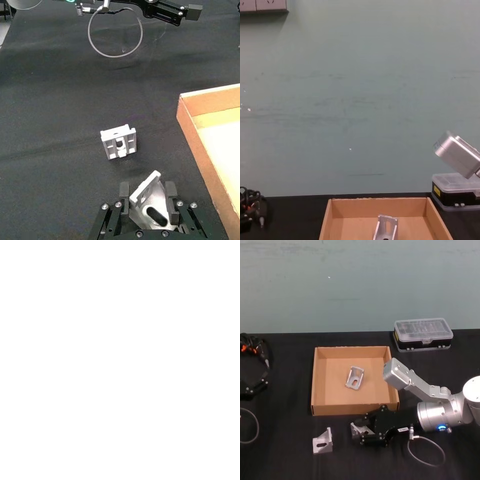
camera range to the surface at (165, 79) - 0.31 metres
estimated depth of the angle iron at (149, 207) - 0.15 metres
depth to the surface at (119, 94) - 0.29 metres
range to the surface at (126, 94) - 0.29 metres
depth excess of the surface at (108, 73) over the surface at (143, 123) - 0.07 metres
depth at the surface at (96, 150) - 0.24 metres
